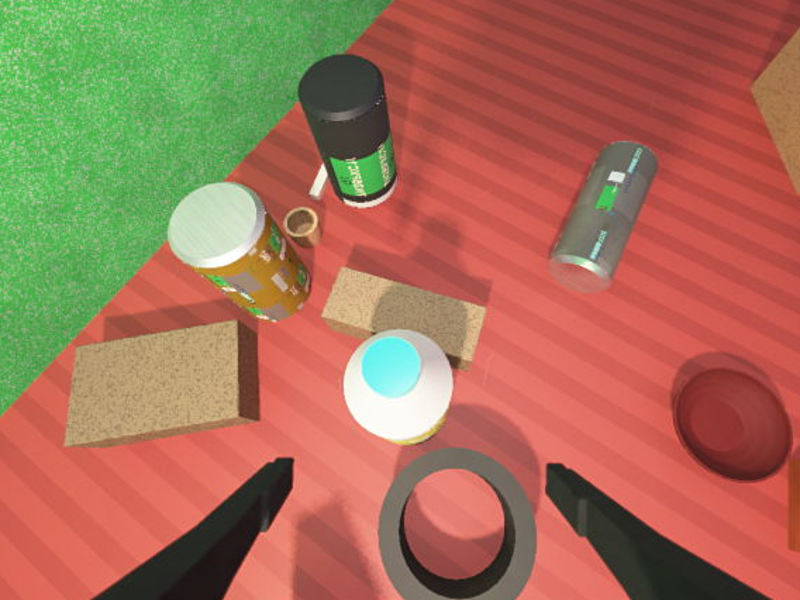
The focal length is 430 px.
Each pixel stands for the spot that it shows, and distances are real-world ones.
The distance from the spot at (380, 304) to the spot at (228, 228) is 12 centimetres.
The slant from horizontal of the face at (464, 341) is 0 degrees.
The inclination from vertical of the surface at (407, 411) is 34 degrees.
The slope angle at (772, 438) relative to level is 42 degrees.
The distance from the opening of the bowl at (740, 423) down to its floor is 2 centimetres.
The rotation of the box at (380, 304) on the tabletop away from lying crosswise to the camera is 19 degrees.
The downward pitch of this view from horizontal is 69 degrees.
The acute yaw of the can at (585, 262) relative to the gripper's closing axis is 63 degrees.
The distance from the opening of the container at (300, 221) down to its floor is 2 centimetres.
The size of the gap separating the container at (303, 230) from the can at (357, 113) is 3 centimetres.
